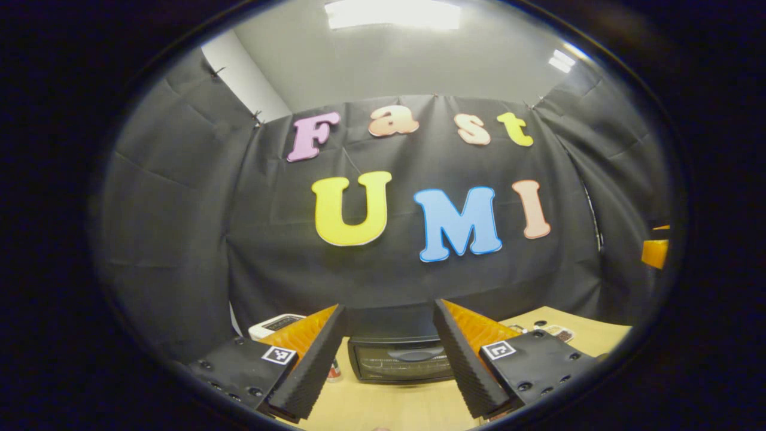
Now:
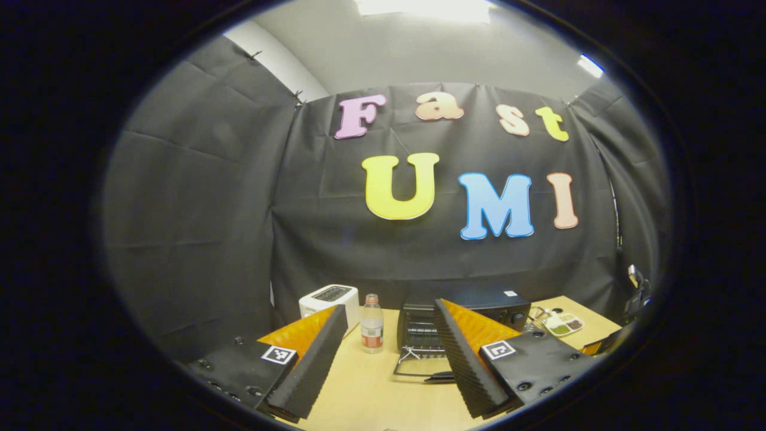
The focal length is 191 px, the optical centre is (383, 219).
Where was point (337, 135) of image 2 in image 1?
[290, 158]
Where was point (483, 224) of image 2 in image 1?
[445, 244]
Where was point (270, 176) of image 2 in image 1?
[224, 202]
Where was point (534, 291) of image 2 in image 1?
[509, 307]
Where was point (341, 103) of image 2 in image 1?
[296, 123]
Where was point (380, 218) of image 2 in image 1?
[331, 245]
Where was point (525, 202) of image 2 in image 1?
[490, 215]
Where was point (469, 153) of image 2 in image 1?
[425, 168]
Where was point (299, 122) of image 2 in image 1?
[255, 144]
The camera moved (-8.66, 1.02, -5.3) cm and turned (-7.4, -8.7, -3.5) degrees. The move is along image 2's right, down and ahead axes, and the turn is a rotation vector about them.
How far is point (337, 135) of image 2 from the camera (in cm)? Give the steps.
Same point in image 1: (290, 158)
Lens distortion: too large to triangulate
Estimated depth ≈ 100.6 cm
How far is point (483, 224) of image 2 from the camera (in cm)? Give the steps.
Same point in image 1: (445, 244)
Lens distortion: too large to triangulate
Estimated depth ≈ 74.9 cm
